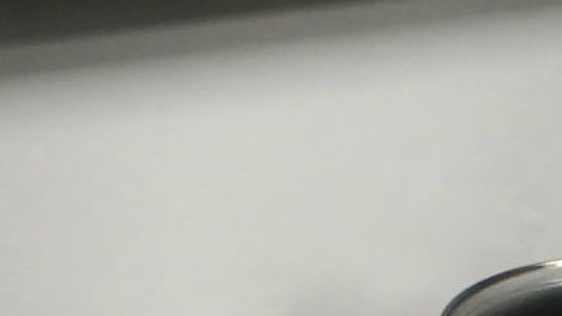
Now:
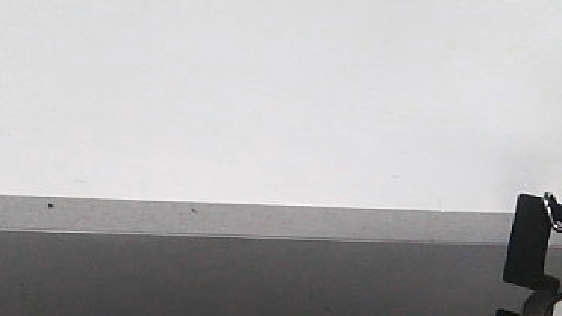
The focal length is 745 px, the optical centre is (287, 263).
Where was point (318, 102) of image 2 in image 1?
[202, 313]
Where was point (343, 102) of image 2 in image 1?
[226, 307]
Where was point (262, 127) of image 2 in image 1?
out of view
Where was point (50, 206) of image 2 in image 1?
out of view
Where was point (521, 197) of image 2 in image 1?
out of view
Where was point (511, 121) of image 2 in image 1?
[397, 285]
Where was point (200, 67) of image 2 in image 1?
[71, 312]
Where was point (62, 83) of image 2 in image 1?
out of view
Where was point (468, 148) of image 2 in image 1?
out of view
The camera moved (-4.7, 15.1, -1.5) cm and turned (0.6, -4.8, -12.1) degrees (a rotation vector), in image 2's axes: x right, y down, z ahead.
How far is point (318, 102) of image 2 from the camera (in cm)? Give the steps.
Same point in image 1: (202, 313)
Lens distortion: small
Without the rotation = (202, 313) rotated by (-0.6, 4.8, 12.1) degrees = (255, 308)
Disparity in y = 308 - 102 = 206 px
Pixels from centre = 308 - 263 = 45 px
Depth = (focal length * move down - pixels from centre * move ahead) / disparity = (745 * 15.1 - 45 * (-1.5)) / 206 = (11249.5 - (-67.5)) / 206 = 11317 / 206 = 54.9 cm
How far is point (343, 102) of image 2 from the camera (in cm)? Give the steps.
Same point in image 1: (226, 307)
Lens distortion: small
Without the rotation = (226, 307) rotated by (-0.6, 4.8, 12.1) degrees = (279, 307)
Disparity in y = 307 - 102 = 205 px
Pixels from centre = 307 - 263 = 44 px
Depth = (focal length * move down - pixels from centre * move ahead) / disparity = (745 * 15.1 - 44 * (-1.5)) / 205 = (11249.5 - (-66)) / 205 = 11315.5 / 205 = 55.2 cm
